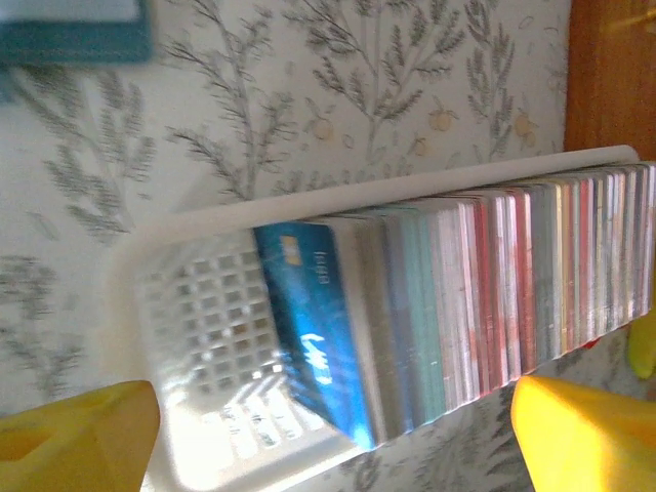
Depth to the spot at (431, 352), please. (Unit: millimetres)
148 millimetres.
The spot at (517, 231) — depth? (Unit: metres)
0.160 metres.
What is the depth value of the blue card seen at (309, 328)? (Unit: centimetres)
15.0 centimetres.
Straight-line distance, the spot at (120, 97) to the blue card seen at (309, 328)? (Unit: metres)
0.106 metres.
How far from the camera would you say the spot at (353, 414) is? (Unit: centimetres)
14.4 centimetres.
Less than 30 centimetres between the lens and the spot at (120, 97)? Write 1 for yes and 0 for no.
1
